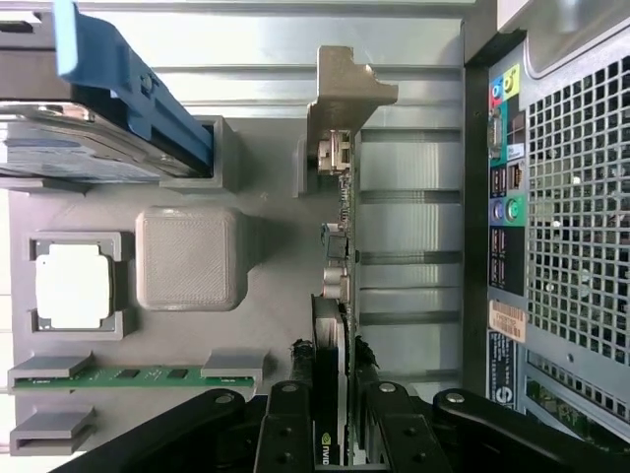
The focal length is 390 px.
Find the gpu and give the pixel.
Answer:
(338, 266)

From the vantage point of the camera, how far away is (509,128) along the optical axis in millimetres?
214

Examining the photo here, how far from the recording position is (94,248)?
0.229 meters

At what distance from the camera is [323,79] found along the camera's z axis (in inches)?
4.35

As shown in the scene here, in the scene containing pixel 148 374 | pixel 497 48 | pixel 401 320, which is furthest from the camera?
pixel 401 320

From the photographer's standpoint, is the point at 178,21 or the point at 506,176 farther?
the point at 178,21

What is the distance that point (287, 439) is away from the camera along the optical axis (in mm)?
81

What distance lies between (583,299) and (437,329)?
106 mm

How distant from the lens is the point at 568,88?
16.9 cm

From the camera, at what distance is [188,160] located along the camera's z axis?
6.99 inches

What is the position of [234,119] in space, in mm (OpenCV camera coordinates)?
(-50, -77, 245)

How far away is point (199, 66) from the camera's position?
247 millimetres

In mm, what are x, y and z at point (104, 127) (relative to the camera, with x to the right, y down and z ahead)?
(-60, -32, 110)

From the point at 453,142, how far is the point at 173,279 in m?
0.210

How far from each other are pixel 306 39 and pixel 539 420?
272 mm

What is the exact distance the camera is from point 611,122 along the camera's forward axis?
0.478 ft

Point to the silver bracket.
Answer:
(340, 99)

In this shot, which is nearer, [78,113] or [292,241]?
[78,113]

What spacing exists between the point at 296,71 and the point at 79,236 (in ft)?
0.555
